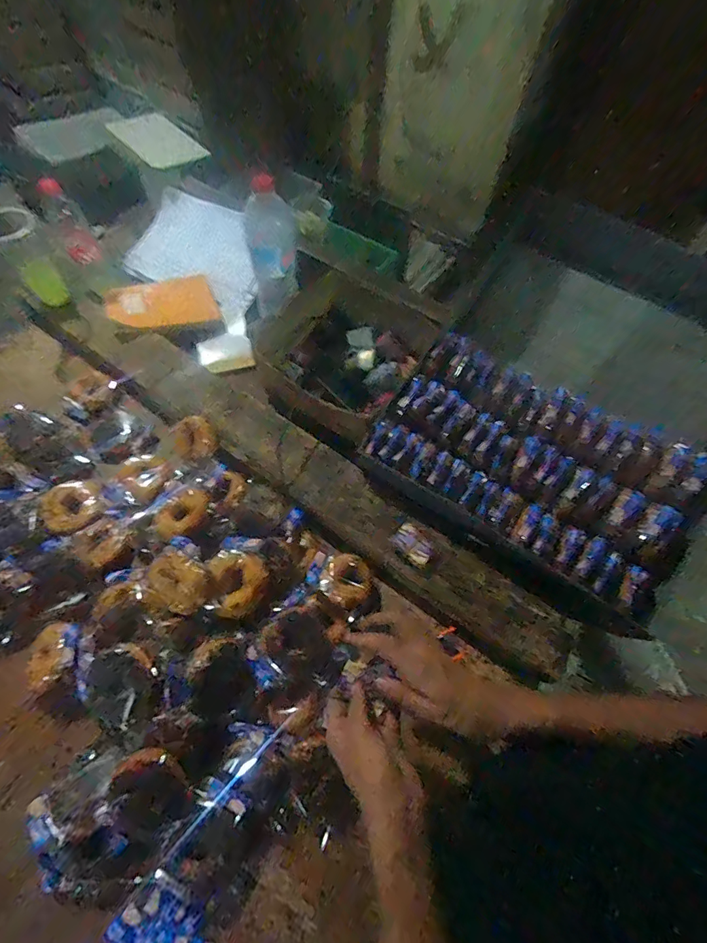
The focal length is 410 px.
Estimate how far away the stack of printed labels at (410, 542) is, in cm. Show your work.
Opposite edges: (397, 529), (429, 561)
Physical size ≈ 6.7 cm
Size in pixels = √((429 − 397)² + (561 − 529)²) = 45 px
Depth = focal length × physical size ÷ size in pixels = 410 × 6.7 ÷ 45 = 61.0 cm
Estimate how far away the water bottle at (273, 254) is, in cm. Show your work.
Opposite edges: (260, 171), (278, 312)
Physical size ≈ 25.0 cm
Size in pixels = √((278 − 260)² + (312 − 171)²) = 142 px
Depth = focal length × physical size ÷ size in pixels = 410 × 25.0 ÷ 142 = 72.2 cm
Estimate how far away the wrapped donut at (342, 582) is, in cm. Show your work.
Opposite edges: (358, 557), (331, 604)
Physical size ≈ 8.2 cm
Size in pixels = √((358 − 331)² + (604 − 557)²) = 54 px
Depth = focal length × physical size ÷ size in pixels = 410 × 8.2 ÷ 54 = 62.3 cm
